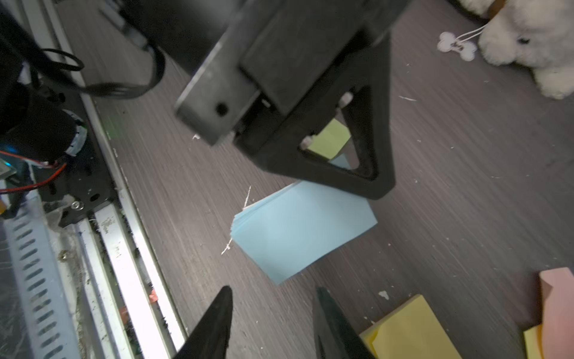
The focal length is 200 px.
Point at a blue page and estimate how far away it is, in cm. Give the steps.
Position in the image: (309, 220)
Edges: (282, 191), (322, 256)
Size in pixels = √((322 - 282)² + (256 - 191)²) = 76 px
Real size ≈ 4.7 cm
Depth = focal length · real size / size in pixels = 200 · 4.7 / 76 = 12.4 cm
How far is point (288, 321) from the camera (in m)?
0.203
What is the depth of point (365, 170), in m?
0.111
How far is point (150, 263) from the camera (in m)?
0.217
